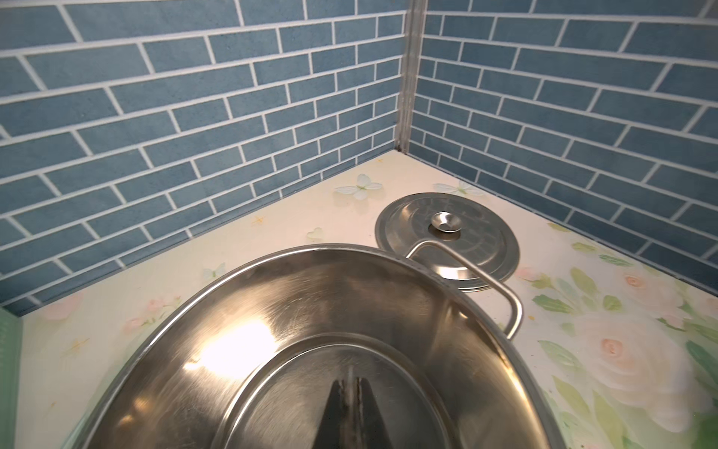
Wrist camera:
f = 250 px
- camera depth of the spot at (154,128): 40.3 cm.
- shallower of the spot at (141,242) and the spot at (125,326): The spot at (125,326).
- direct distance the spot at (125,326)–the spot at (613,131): 84.9 cm.
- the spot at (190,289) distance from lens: 41.8 cm.
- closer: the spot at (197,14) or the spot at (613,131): The spot at (197,14).
